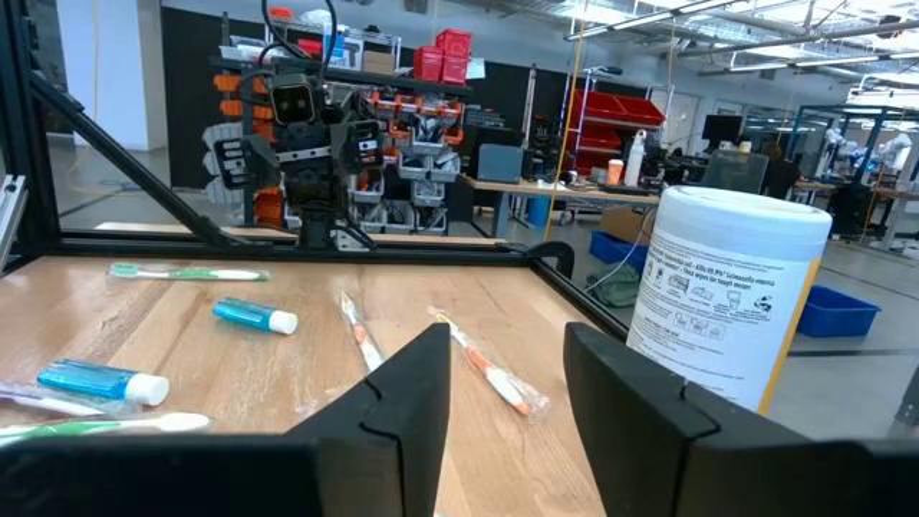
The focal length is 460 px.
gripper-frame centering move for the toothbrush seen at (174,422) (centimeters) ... left 22.3, then down 17.5
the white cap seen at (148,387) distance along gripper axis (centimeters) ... 20.5
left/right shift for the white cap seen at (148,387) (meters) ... left 0.256
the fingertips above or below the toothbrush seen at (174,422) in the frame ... above
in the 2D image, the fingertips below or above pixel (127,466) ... above
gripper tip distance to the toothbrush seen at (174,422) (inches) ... 13.2
